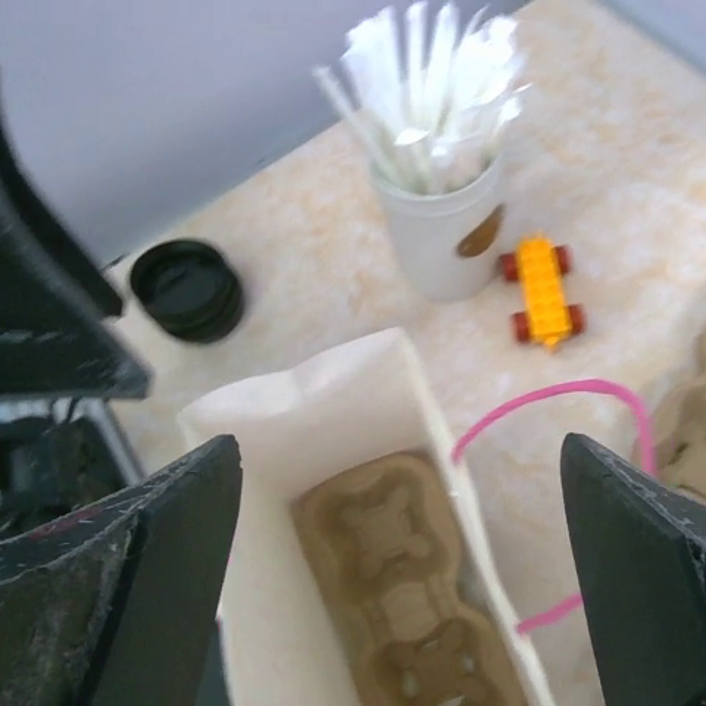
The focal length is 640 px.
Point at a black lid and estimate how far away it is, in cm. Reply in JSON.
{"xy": [186, 283], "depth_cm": 60.1}
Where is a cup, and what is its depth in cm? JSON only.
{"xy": [441, 227], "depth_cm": 50.7}
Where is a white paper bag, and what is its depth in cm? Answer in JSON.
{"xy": [315, 418], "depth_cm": 34.1}
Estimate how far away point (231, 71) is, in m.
0.672
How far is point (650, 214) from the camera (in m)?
0.623
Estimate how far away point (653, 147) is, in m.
0.656
